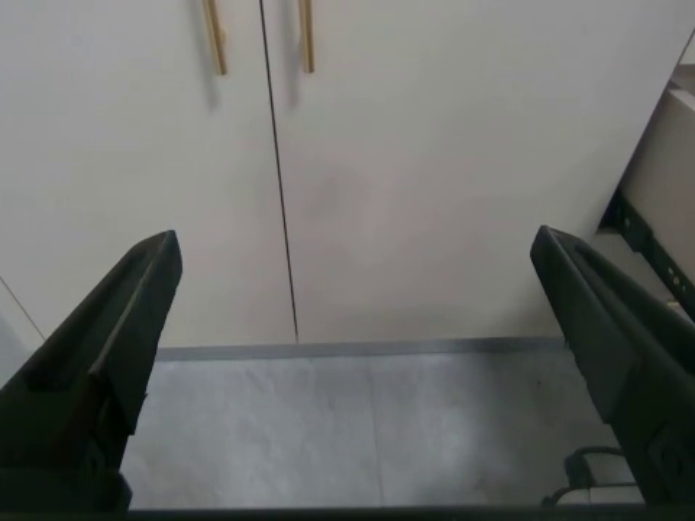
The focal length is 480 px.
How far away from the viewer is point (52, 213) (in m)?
0.518

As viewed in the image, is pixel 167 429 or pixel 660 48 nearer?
pixel 660 48

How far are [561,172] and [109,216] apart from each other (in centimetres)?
51.4

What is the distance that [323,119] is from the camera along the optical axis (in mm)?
465

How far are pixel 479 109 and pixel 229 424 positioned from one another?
0.574 metres

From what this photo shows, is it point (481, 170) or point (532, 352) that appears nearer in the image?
point (481, 170)

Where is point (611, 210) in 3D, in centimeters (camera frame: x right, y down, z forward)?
(33.7, -6.4, 61.7)

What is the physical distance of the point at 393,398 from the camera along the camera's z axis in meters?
0.765

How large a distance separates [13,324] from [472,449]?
2.320ft

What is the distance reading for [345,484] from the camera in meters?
0.677

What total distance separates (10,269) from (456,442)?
0.669 meters

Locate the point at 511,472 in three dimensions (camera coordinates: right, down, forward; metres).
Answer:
(0.241, 0.313, 0.699)

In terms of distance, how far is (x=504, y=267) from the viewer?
0.635m

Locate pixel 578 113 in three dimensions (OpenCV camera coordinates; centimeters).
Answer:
(23.3, -14.9, 48.7)

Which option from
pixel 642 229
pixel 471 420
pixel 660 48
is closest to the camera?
pixel 660 48

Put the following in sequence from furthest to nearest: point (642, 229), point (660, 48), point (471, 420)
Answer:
1. point (471, 420)
2. point (642, 229)
3. point (660, 48)

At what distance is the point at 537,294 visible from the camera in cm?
68.1

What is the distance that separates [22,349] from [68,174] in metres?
0.368

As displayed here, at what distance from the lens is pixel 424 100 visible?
463mm

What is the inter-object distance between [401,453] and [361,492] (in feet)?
0.276

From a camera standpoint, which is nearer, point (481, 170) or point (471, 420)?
point (481, 170)

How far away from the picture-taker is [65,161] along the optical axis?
474mm

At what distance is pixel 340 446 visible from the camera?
71.2 cm
